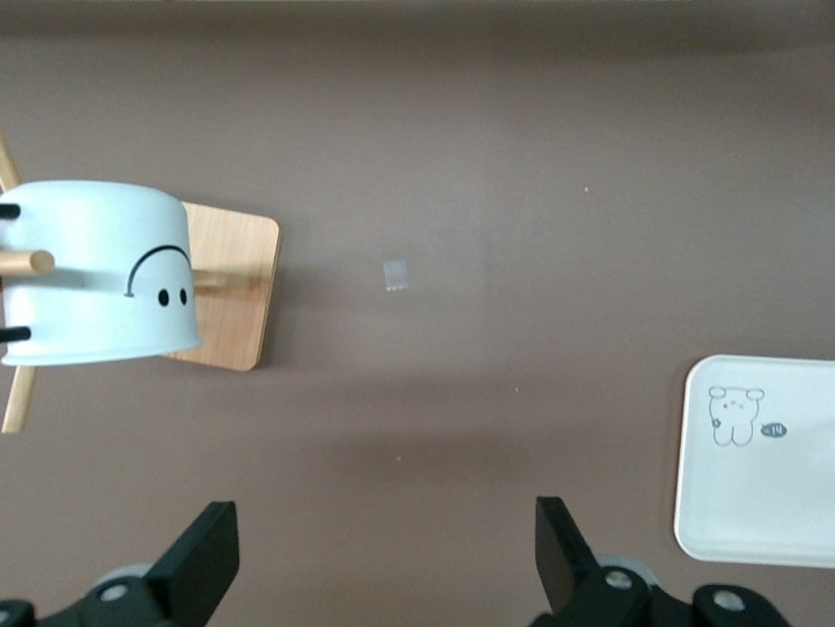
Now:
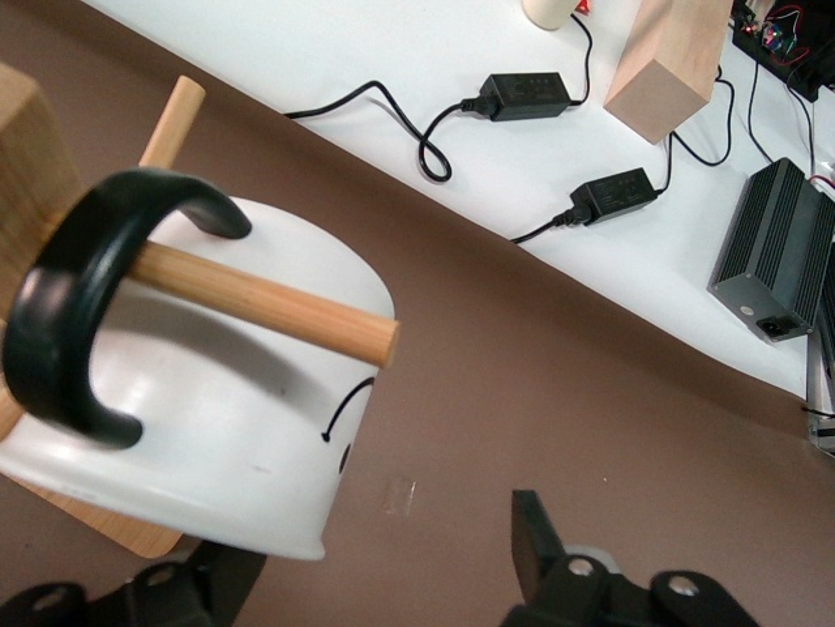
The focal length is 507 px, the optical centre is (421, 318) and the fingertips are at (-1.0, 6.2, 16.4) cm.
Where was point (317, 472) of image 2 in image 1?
[133, 313]
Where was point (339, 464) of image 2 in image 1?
[158, 302]
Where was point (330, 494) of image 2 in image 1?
[163, 318]
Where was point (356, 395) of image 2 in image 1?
[144, 263]
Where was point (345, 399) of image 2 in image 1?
[132, 270]
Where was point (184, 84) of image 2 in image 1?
out of view
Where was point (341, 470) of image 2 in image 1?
[164, 303]
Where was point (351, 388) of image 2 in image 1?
[134, 262]
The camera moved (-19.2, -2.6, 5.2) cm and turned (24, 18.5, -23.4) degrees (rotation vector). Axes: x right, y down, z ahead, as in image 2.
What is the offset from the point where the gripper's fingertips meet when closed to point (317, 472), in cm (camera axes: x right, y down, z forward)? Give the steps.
Same point in image 1: (133, 313)
Lens distortion: small
With the camera's turn undone = (133, 313) rotated by (-24, -18.5, 23.4) degrees = (-172, 362)
Parallax in x = -172 − 317 = -489 px
Pixels from centre = -172 − 421 = -593 px
Depth = (focal length × move right − pixels from centre × move ahead) / parallax = (507 × (-19.2) − (-593) × 5.2) / (-489) = (-9734.4 − (-3083.6)) / (-489) = -6650.8 / (-489) = 13.6 cm
Right of the camera = (x − centre x) × depth / focal length = (317 − 421) × 13.6 / 507 = -2.8 cm
Down from the camera = (y − centre y) × depth / focal length = (472 − 318) × 13.6 / 507 = 4.1 cm
Offset = (right, down, depth) − fingertips = (-2.8, 4.1, 13.6) − (-1.0, 6.2, 16.4) = (-1.8, -2.1, -2.8) cm
Between the fingers? no
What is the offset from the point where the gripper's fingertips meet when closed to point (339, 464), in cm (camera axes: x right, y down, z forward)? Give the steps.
Same point in image 1: (158, 302)
Lens distortion: small
With the camera's turn undone = (158, 302) rotated by (-24, -18.5, 23.4) degrees = (-123, 363)
Parallax in x = -123 − 339 = -462 px
Pixels from centre = -123 − 421 = -544 px
Depth = (focal length × move right − pixels from centre × move ahead) / parallax = (507 × (-19.2) − (-544) × 5.2) / (-462) = (-9734.4 − (-2828.8)) / (-462) = -6905.6 / (-462) = 14.9 cm
Right of the camera = (x − centre x) × depth / focal length = (339 − 421) × 14.9 / 507 = -2.4 cm
Down from the camera = (y − centre y) × depth / focal length = (464 − 318) × 14.9 / 507 = 4.3 cm
Offset = (right, down, depth) − fingertips = (-2.4, 4.3, 14.9) − (-1.0, 6.2, 16.4) = (-1.4, -1.9, -1.5) cm
Between the fingers? no
